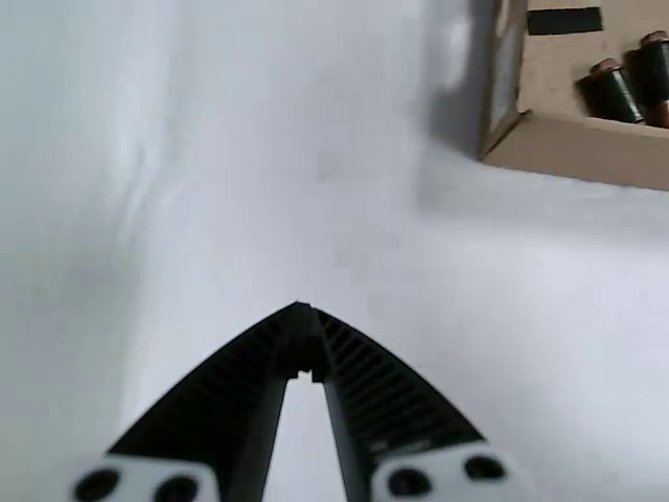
Q: Find the depth of pixel (50,463). (in centimeters)
A: about 25.7 cm
Q: Report the point-to-point distance between pixel (17,63) and pixel (175,56). (in centimeters)
A: about 10.4 cm
Q: How far away does pixel (573,365) sit from the point where this was shot? (in centimeters)
A: about 27.3 cm
Q: I'd like the distance from the camera to pixel (17,63). (in centimeters)
A: about 31.0 cm
